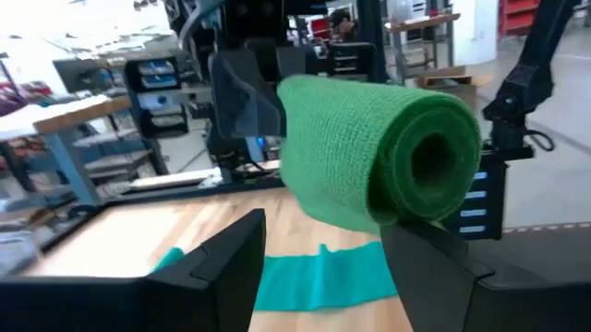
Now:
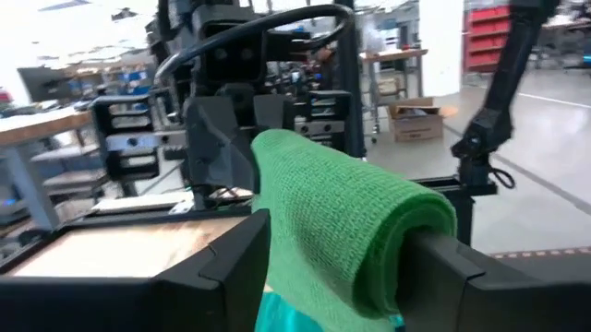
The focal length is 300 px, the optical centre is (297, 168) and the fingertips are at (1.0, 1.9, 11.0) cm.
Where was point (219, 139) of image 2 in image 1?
[244, 92]
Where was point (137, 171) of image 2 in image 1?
[168, 128]
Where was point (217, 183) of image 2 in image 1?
[243, 136]
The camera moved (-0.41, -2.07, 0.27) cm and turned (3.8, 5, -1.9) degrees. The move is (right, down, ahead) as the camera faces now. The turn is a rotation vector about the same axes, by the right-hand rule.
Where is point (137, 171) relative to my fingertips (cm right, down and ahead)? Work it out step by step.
Match in image 1: (168, 128)
Lens distortion: small
With the camera's turn undone = (168, 128) rotated by (-3.8, -5, 1.9) degrees = (138, 142)
Parallax in y = 142 - 171 = -29 px
Pixels from centre = 142 - 168 = -26 px
Depth = (focal length * move down - pixels from centre * move ahead) / parallax = (300 * (-2.07) - (-26) * 0.27) / (-29) = (-621 - (-7.02)) / (-29) = -613.98 / (-29) = 21.2 cm
Right of the camera = (x - centre x) * depth / focal length = (137 - 297) * 21.2 / 300 = -11.3 cm
Down from the camera = (y - centre y) * depth / focal length = (171 - 168) * 21.2 / 300 = 0.2 cm
Offset = (right, down, depth) - fingertips = (-11.3, 0.2, 21.2) - (1.0, 1.9, 11.0) = (-12.3, -1.7, 10.2) cm
If I closed now, would that point be between the fingertips? no
